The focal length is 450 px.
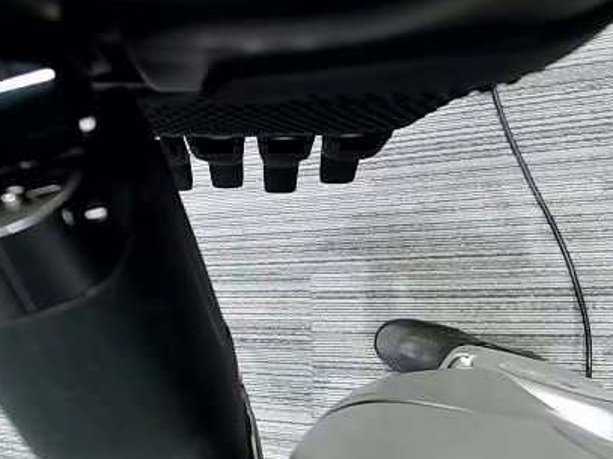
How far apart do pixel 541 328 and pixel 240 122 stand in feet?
1.948

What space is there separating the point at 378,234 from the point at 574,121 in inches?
10.27

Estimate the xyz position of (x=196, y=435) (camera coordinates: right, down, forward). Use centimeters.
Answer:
(-1.9, 3.5, 7.4)

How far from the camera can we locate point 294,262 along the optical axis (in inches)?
25.67

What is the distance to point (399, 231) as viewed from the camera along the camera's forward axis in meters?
0.627

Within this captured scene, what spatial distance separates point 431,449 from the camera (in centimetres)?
10.6

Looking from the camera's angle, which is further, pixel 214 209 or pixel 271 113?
pixel 214 209

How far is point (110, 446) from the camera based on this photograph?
0.220 ft

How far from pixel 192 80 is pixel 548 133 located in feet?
2.068

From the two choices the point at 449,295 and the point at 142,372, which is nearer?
the point at 142,372

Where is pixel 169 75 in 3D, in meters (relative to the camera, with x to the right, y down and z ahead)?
(-0.020, -0.022, 0.066)

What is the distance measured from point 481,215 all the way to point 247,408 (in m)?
0.571

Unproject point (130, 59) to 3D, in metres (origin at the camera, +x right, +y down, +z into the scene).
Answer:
(-0.025, -0.024, 0.064)

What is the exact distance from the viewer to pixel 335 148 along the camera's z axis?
5.08 inches

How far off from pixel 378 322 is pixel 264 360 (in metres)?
0.171

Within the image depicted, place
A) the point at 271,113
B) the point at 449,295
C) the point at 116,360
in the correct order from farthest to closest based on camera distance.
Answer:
1. the point at 449,295
2. the point at 271,113
3. the point at 116,360

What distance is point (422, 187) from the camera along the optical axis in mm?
630

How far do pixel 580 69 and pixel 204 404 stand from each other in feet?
2.207

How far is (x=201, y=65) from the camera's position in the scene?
0.209ft

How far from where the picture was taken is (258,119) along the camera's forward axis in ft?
0.277

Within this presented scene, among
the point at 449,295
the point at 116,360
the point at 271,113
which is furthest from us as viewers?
the point at 449,295

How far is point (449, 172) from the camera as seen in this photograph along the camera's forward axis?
62.6 cm

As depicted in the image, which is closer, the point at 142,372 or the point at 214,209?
the point at 142,372
